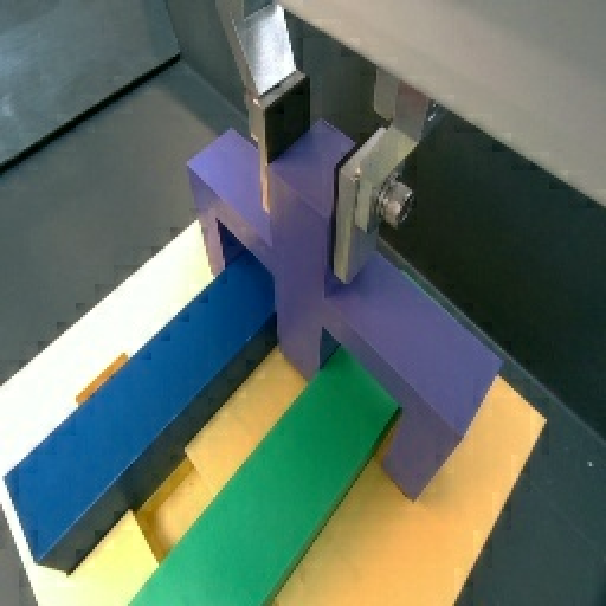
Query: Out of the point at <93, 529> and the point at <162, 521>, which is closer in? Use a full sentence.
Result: Comparing the point at <93, 529> with the point at <162, 521>, the nearer to the camera is the point at <93, 529>.
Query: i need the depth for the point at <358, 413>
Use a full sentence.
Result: The distance from the camera to the point at <358, 413> is 179 mm.
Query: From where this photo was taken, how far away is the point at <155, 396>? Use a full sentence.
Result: From where the picture was taken, the point at <155, 396> is about 182 mm away.
